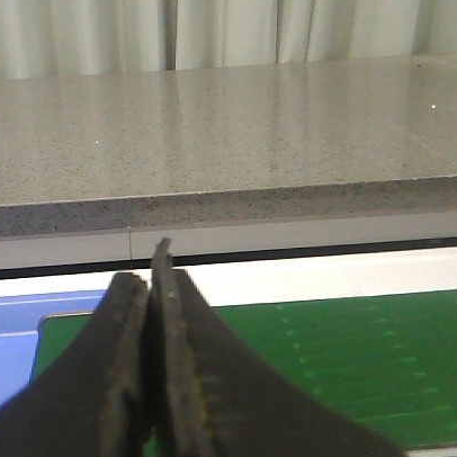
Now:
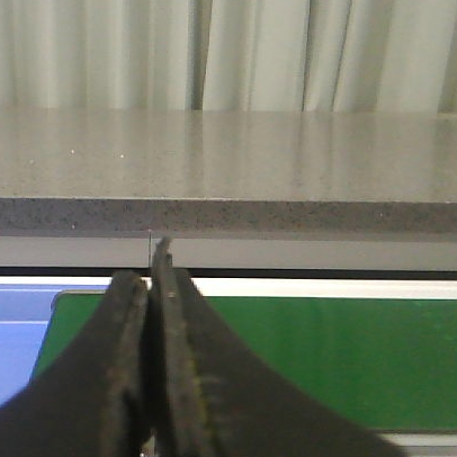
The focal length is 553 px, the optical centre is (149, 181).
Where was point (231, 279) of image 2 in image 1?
[211, 266]
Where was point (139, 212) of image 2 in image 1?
[117, 210]
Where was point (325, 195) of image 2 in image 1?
[298, 178]
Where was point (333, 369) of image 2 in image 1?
[305, 383]
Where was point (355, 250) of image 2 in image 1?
[328, 229]
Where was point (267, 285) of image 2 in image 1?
[246, 269]
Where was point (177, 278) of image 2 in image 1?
on the gripper
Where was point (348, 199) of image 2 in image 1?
[320, 183]
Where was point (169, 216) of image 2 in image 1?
[147, 212]
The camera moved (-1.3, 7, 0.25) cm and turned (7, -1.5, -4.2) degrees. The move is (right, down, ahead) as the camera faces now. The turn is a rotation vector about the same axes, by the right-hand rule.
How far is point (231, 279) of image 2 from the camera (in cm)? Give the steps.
Match in image 1: (211, 266)
Lens distortion: small
Without the rotation = (211, 266) rotated by (-7, 1.5, 4.2) degrees = (218, 342)
Shift in y = 342 − 279 = 63 px
Pixels from centre = 342 − 181 = 161 px
Depth = (focal length × move down − pixels from centre × move ahead) ÷ shift = (553 × 7 − 161 × 0.25) ÷ 63 = (3871 − 40.25) ÷ 63 = 3830.75 ÷ 63 = 60.8 cm
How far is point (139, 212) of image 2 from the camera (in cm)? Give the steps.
Match in image 1: (117, 210)
Lens distortion: small
Without the rotation = (117, 210) rotated by (-7, 1.5, 4.2) degrees = (127, 276)
Shift in y = 276 − 212 = 64 px
Pixels from centre = 276 − 181 = 95 px
Depth = (focal length × move down − pixels from centre × move ahead) ÷ shift = (553 × 7 − 95 × 0.25) ÷ 64 = (3871 − 23.75) ÷ 64 = 3847.25 ÷ 64 = 60.1 cm
